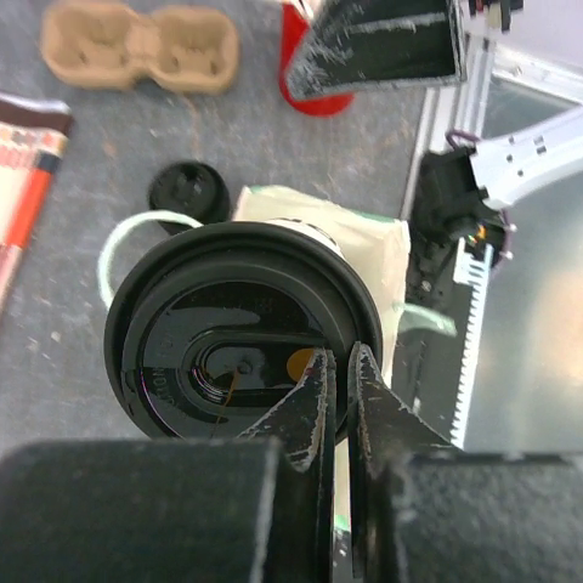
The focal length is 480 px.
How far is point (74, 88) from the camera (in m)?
0.582
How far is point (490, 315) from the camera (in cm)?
61.7
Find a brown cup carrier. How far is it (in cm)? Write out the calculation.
Location: (97, 45)
Edges: (40, 43), (238, 51)
Size in the image = √((238 − 40)² + (51 − 43)²) = 198 px
Physical size ≈ 21.8 cm
Distance = focal length × physical size / size in the image = 480 × 21.8 / 198 = 52.8 cm
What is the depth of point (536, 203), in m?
0.665
